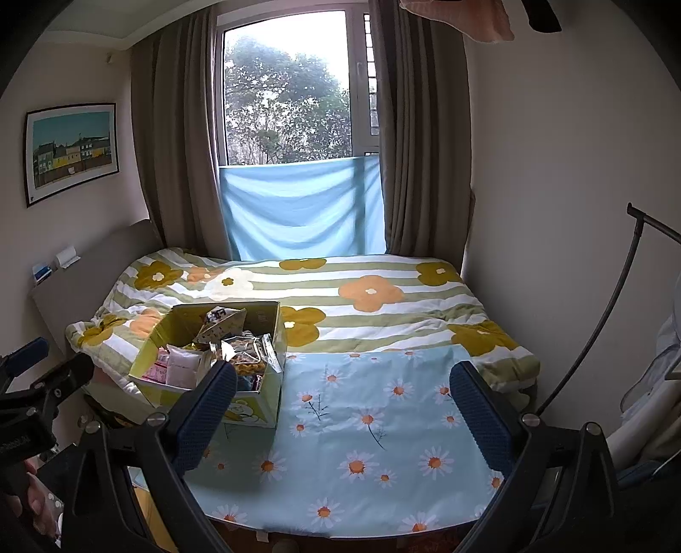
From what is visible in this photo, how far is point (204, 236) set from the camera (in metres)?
1.499

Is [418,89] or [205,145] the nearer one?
[418,89]

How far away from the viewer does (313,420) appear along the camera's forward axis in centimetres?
43.0

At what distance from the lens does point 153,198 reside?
1.277m

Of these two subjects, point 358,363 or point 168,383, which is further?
point 358,363

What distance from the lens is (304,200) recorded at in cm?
153.6

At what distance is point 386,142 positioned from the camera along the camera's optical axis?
4.017 ft

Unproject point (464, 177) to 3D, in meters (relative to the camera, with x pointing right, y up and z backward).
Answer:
(0.701, 0.644, -1.262)

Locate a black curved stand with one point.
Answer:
(605, 315)

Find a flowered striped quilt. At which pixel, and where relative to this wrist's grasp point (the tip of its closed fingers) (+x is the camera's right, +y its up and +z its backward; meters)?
(341,298), offset (0.001, 0.003, -0.972)

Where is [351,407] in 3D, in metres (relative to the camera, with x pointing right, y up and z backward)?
(0.021, -0.219, -0.453)

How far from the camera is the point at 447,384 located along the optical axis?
47.9cm

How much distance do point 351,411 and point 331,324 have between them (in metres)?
0.533

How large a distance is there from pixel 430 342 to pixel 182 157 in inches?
66.68

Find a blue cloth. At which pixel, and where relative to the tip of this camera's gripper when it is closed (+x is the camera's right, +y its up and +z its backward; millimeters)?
(298, 213), offset (-264, 520, -1441)

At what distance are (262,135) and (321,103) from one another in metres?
0.416

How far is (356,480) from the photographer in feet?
1.066

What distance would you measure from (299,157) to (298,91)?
0.445 metres

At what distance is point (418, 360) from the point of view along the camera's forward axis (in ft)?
1.789

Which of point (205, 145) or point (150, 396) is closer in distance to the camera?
point (150, 396)
